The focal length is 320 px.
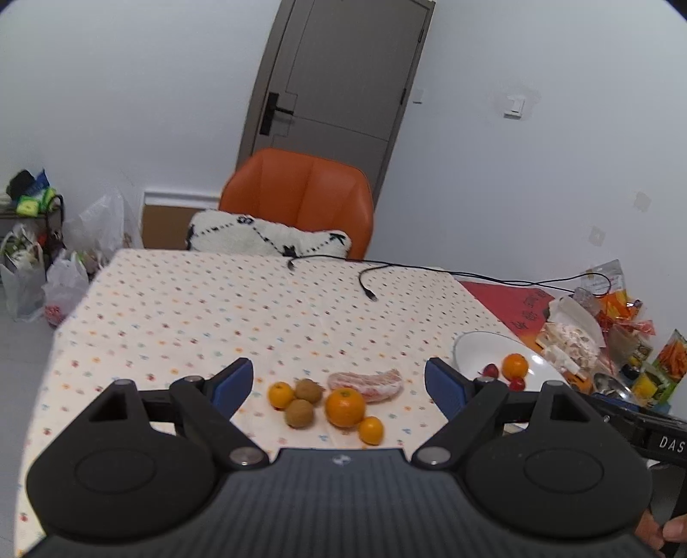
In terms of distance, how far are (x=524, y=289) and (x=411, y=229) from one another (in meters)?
0.855

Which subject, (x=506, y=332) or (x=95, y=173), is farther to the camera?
(x=95, y=173)

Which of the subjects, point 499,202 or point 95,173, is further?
point 95,173

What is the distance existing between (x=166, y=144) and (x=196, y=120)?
19.9cm

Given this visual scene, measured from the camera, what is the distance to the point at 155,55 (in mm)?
1059

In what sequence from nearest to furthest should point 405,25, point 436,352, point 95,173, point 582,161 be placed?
point 436,352, point 582,161, point 95,173, point 405,25

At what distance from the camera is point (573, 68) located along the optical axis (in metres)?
0.721

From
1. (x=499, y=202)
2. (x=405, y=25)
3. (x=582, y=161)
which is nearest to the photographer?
(x=582, y=161)

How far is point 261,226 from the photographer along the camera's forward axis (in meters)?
0.878

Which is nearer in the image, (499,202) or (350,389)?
(350,389)

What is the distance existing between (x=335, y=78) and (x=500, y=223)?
1.151 metres

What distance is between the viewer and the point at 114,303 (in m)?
0.333

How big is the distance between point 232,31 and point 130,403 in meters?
1.764

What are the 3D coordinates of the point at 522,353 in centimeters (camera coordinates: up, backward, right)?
(-10.3, -43.4, 28.2)

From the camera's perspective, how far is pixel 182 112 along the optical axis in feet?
4.206

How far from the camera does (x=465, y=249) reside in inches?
51.05

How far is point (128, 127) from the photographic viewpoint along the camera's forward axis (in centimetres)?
119.4

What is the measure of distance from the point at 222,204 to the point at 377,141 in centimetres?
120.4

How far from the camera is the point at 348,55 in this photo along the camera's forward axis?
1.418 metres

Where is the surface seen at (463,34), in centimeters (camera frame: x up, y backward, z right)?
(132.6, -119.2, 63.8)

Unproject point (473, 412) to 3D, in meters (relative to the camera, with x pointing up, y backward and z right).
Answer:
(-0.034, -0.077, 0.036)

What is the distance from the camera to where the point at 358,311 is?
1.589 ft

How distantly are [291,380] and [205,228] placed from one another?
0.651 metres
